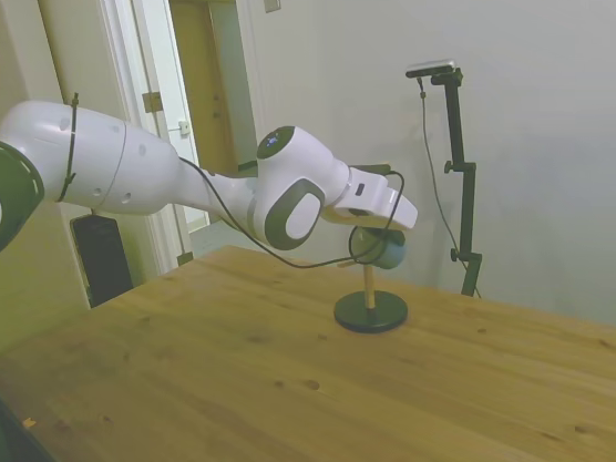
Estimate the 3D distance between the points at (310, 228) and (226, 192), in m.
0.153
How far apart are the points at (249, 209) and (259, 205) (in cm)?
2.7
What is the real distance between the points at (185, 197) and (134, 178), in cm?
16.1
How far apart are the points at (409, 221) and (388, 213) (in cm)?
4.5
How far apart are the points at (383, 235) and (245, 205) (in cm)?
29.7
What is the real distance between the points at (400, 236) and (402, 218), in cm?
13.4
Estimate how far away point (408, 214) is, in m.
0.680
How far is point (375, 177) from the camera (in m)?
0.668
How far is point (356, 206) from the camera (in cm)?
66.0
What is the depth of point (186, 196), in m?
0.630
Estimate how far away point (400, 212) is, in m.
0.671
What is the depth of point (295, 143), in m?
0.614
